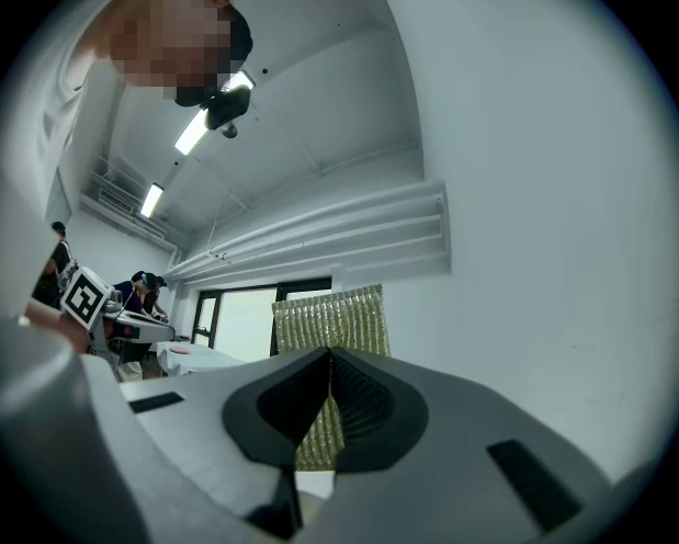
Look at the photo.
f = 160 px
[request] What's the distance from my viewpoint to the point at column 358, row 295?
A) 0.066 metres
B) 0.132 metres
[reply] B)
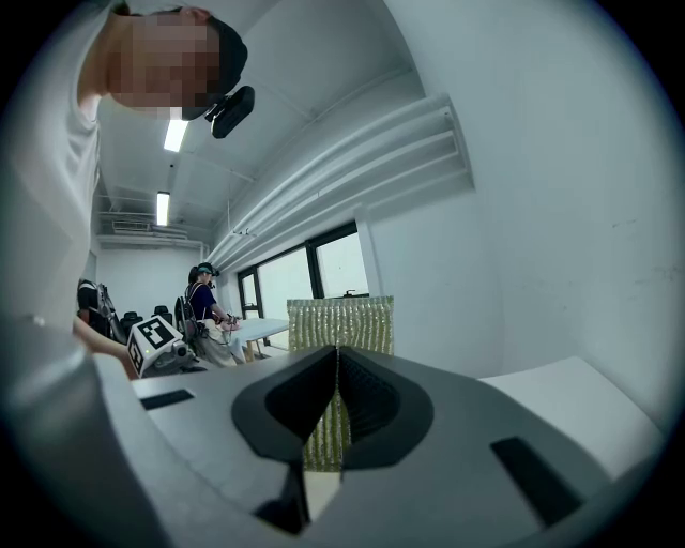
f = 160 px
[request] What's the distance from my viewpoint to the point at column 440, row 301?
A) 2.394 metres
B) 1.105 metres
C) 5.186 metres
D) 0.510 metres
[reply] B)
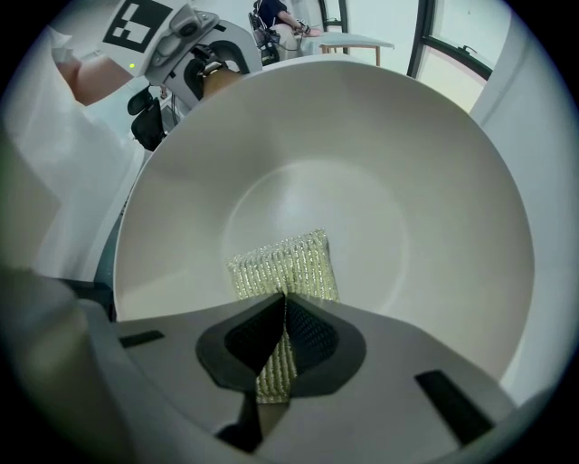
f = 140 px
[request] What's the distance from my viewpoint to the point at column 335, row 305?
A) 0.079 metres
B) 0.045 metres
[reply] A)
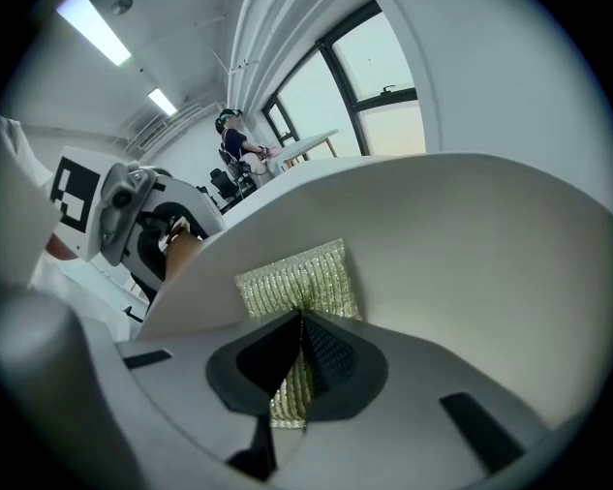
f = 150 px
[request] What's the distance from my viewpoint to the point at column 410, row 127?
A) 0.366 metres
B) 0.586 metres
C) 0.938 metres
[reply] C)
